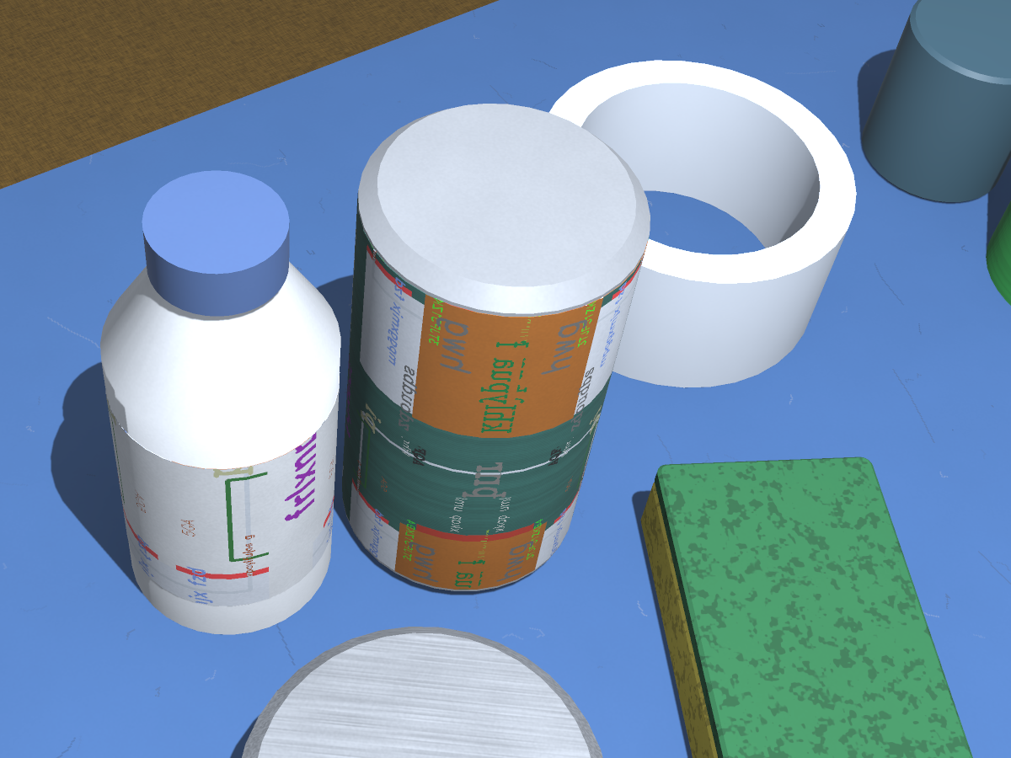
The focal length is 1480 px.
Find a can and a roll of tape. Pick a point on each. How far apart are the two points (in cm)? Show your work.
Can: at (483, 338), depth ≈ 31.7 cm
Roll of tape: at (736, 173), depth ≈ 49.7 cm
Offset across the image ≈ 10.2 cm
Depth offset = 49.7 − 31.7 = 18.0 cm
Distance = √(offset across the image² + depth offset²) = √(10.2² + 18.0²) = 20.7 cm
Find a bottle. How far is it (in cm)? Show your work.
Position in the image: (223, 408)
Edges: (106, 398), (338, 406)
Size in pixels = √((338 − 106)² + (406 − 398)²) = 232 px
Physical size ≈ 5.2 cm
Distance from the camera = focal length × physical size ÷ size in pixels = 1480 × 5.2 ÷ 232 = 33.2 cm
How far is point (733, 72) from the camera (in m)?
0.48
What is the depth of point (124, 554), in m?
0.40
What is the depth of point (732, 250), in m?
0.50
